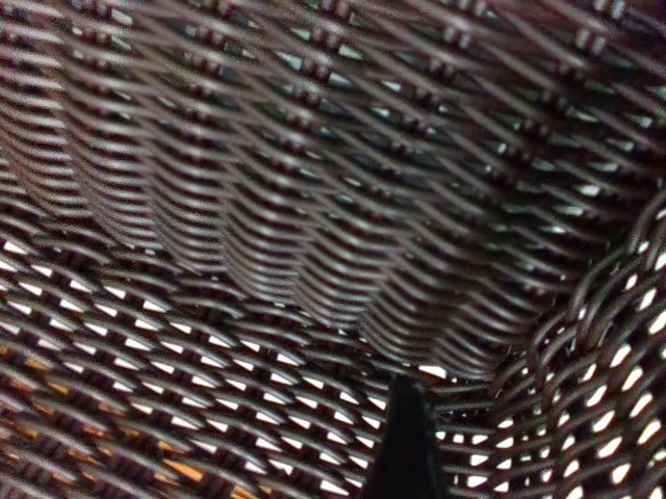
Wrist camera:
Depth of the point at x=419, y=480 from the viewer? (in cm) In this image, the depth of the point at x=419, y=480 is roughly 9.1 cm.
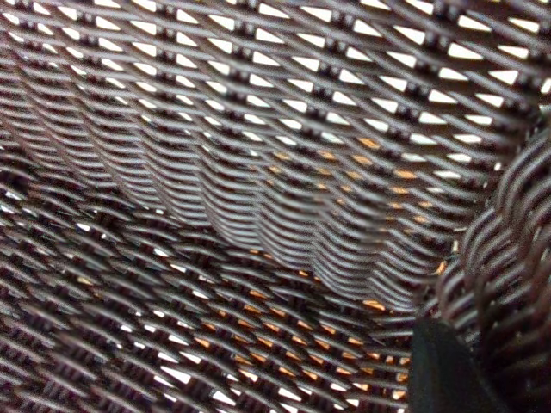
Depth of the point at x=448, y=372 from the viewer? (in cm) In this image, the depth of the point at x=448, y=372 is roughly 9.7 cm.
